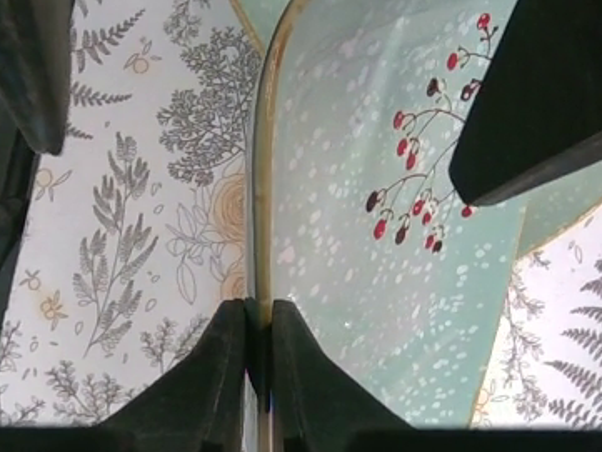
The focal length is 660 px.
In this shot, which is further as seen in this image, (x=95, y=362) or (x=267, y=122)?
(x=95, y=362)

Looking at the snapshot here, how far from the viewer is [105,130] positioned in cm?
32.0

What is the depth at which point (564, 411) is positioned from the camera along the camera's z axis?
13.80 inches

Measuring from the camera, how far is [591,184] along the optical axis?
32.9 cm

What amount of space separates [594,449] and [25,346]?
32.1cm

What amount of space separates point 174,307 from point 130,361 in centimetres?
3.4

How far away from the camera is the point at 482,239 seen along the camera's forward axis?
0.232 metres

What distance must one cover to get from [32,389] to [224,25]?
0.670 ft

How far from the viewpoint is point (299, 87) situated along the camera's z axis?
138mm

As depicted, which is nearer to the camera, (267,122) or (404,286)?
(267,122)

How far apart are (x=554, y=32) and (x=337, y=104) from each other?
0.058 metres

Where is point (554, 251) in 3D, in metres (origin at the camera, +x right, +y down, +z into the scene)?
(0.133, 0.013, 0.351)

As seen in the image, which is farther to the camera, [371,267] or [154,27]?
[154,27]

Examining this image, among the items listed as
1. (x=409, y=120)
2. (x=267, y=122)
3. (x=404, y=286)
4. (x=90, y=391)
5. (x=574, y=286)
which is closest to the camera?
(x=267, y=122)

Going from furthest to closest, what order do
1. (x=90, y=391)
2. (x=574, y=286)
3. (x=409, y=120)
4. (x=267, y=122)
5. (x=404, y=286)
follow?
(x=574, y=286)
(x=90, y=391)
(x=404, y=286)
(x=409, y=120)
(x=267, y=122)

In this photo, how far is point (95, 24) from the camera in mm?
320

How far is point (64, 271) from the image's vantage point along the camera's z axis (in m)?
0.316

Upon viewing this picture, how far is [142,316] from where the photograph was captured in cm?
32.1

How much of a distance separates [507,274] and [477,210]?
31 millimetres

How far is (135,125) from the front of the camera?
322 millimetres

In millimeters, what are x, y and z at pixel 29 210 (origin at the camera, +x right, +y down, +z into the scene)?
(-133, -7, 313)

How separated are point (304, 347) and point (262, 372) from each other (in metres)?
0.017

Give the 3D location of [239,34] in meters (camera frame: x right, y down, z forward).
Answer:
(-0.031, -0.097, 0.331)
